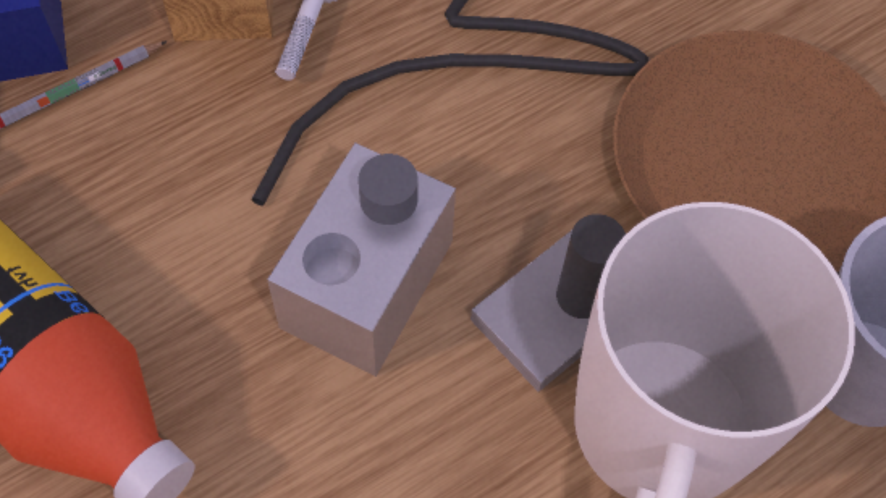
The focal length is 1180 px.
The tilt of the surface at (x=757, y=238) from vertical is 1 deg.
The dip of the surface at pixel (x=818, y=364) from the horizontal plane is 88 deg.
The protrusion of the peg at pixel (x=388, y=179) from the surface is 17 mm.
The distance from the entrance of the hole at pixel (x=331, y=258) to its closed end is 14 mm.
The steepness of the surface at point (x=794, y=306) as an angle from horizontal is 88 deg.
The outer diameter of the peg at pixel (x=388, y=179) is 25 mm.
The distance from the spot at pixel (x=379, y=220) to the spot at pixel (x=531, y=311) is 81 mm.
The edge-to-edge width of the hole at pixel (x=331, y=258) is 24 mm.
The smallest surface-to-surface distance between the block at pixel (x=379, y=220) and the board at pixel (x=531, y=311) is 25 mm.
